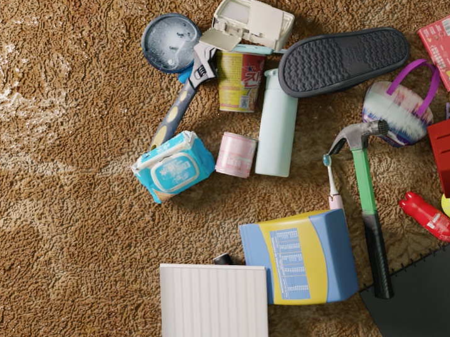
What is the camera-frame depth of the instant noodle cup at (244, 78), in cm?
109.4
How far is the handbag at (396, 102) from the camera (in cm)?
108.2
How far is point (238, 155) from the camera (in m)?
1.055
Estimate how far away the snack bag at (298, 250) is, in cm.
105.4
